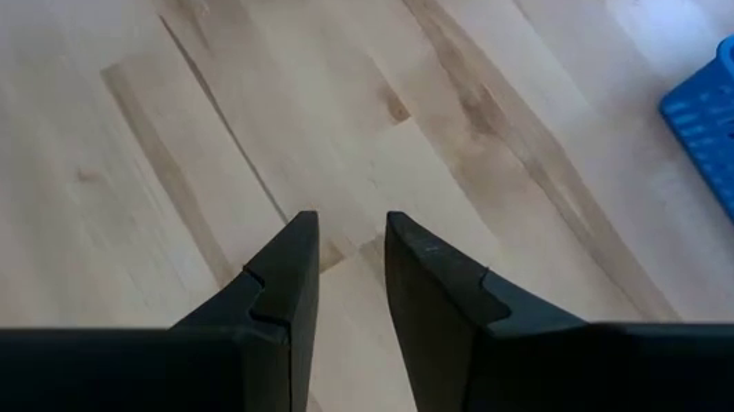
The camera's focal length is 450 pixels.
Input: The gripper should point straight at the blue basket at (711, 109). How far must it move in each in-plane direction?
Output: right by 0.174 m, up by 0.005 m
Input: If we only count the gripper's forward direction, how far is the blue basket from the fingertips?
Output: 0.110 m
